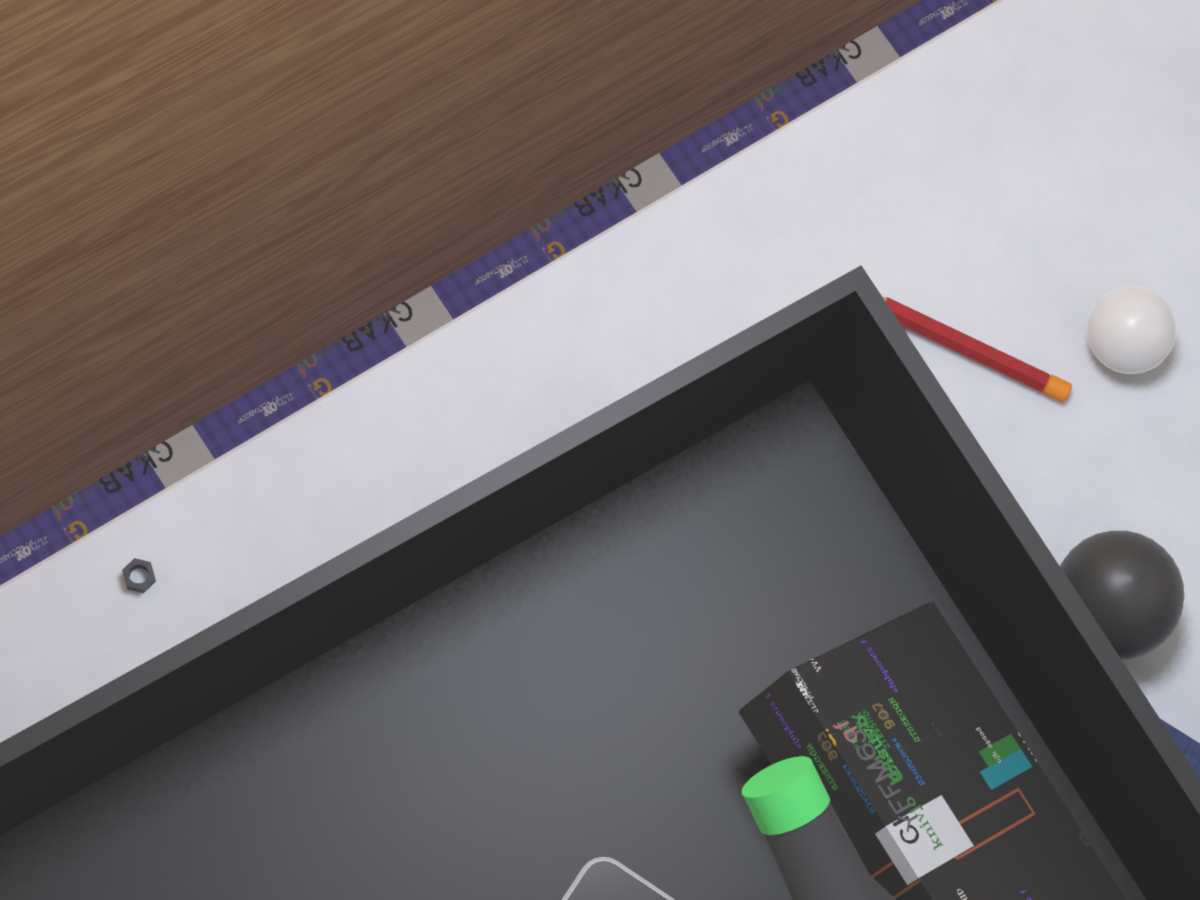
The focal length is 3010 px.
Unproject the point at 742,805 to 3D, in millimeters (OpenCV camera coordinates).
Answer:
(62, 154, 1299)

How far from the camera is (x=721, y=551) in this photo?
133.2cm

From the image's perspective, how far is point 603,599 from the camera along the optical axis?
1321 mm

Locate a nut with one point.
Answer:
[134,566]

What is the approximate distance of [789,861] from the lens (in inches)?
45.92

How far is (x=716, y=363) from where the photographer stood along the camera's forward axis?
123.4 centimetres

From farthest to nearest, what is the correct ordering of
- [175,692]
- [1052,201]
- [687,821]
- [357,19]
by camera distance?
[357,19]
[1052,201]
[687,821]
[175,692]

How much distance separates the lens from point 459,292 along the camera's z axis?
2120 millimetres

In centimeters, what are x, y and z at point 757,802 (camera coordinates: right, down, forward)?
(6.1, 13.6, 116.1)

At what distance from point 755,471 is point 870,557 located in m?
0.064

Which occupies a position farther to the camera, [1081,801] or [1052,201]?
[1052,201]

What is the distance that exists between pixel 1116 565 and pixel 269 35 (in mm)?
546

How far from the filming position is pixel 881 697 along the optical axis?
1255 mm

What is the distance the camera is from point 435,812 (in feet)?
4.218

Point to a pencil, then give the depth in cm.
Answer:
(980, 351), 136.6 cm

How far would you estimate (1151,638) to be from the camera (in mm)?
1298

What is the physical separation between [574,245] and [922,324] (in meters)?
0.794

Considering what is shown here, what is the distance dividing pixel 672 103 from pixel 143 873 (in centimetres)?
94.8

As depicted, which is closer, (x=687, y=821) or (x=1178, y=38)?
(x=687, y=821)
